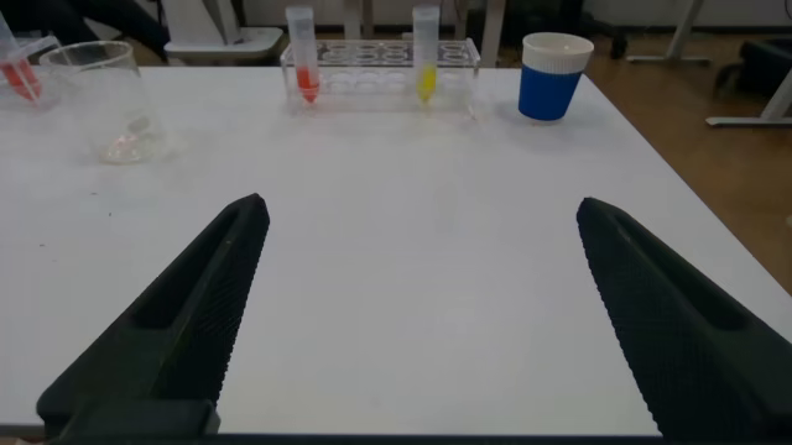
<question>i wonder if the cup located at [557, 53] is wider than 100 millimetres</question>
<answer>no</answer>
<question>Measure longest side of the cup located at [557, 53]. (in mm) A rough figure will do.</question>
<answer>Roughly 105 millimetres at its longest.</answer>
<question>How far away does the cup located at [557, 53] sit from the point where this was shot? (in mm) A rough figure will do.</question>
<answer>Its depth is about 436 millimetres.</answer>
